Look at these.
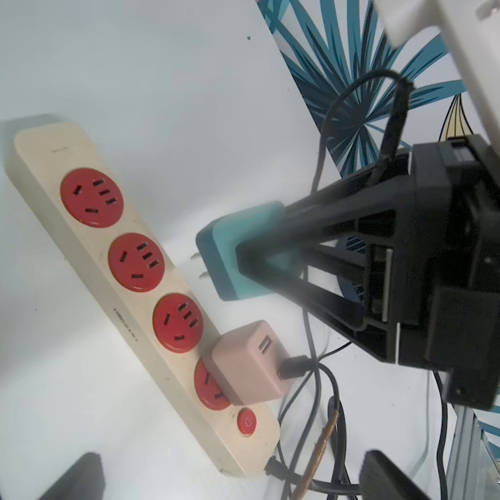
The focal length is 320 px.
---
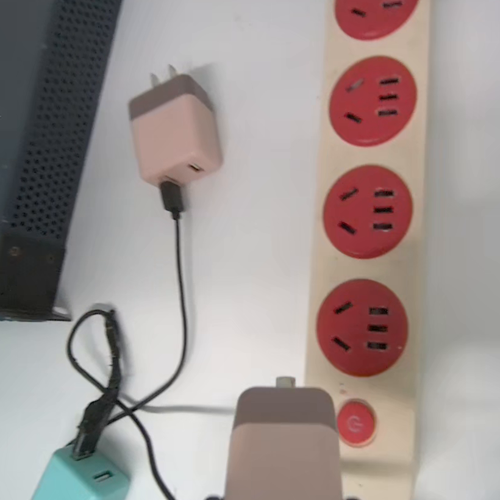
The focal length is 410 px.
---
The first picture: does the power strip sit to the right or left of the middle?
Left
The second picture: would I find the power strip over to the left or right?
Right
